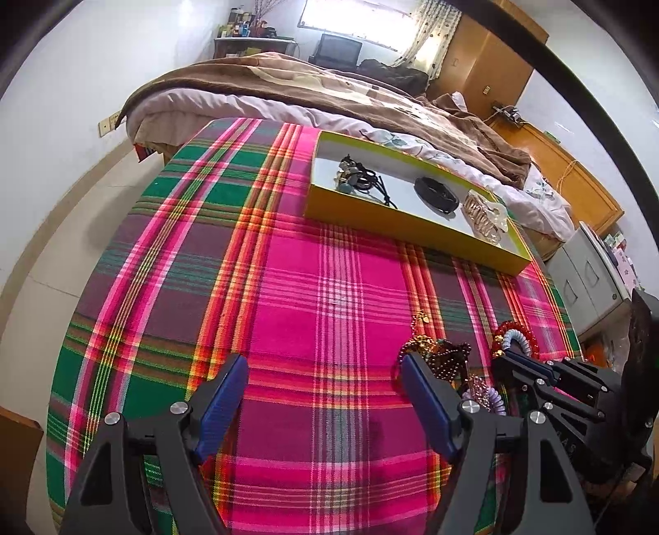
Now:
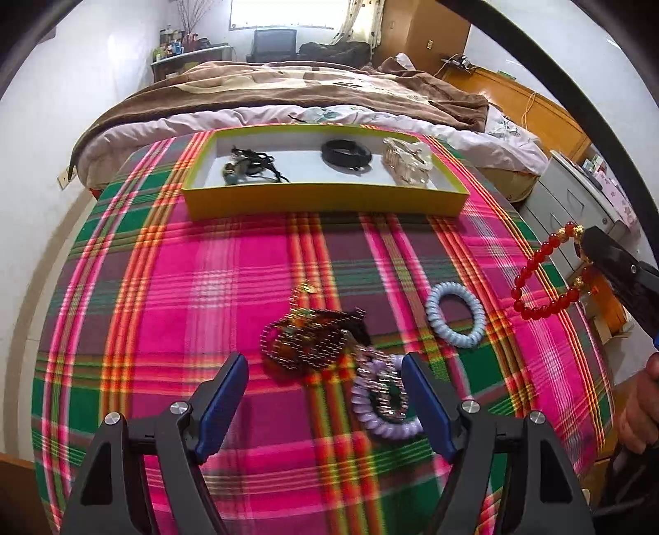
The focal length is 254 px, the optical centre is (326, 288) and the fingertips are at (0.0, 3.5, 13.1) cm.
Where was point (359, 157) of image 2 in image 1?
[452, 203]
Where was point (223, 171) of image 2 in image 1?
[338, 177]
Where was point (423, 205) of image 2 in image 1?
[497, 261]
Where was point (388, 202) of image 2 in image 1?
[473, 252]
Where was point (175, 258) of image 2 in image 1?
[290, 253]
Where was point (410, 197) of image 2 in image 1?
[490, 253]
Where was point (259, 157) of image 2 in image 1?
[367, 173]
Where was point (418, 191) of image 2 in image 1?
[498, 250]
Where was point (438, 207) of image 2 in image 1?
[506, 266]
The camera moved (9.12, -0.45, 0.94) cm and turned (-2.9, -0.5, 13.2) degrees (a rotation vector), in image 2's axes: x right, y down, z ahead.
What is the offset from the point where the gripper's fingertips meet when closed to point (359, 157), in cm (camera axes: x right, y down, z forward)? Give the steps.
Match in image 1: (452, 203)
Lens distortion: too large to triangulate
Depth ≈ 26.1 cm
Right of the camera ≈ 3.8 cm
Down from the camera ≈ -14.9 cm
From the fingertips = (right, down, depth) - fingertips = (3.8, -14.9, 26.1) - (0.0, 3.5, 13.1) = (3.8, -18.4, 13.0) cm
Between the fingers? no
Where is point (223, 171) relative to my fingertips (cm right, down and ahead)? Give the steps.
Match in image 1: (338, 177)
Lens distortion: too large to triangulate
Depth ≈ 22.2 cm
Right of the camera ≈ -10.4 cm
Down from the camera ≈ -11.8 cm
From the fingertips = (right, down, depth) - fingertips = (-10.4, -11.8, 22.2) - (0.0, 3.5, 13.1) = (-10.4, -15.3, 9.1) cm
Between the fingers? no
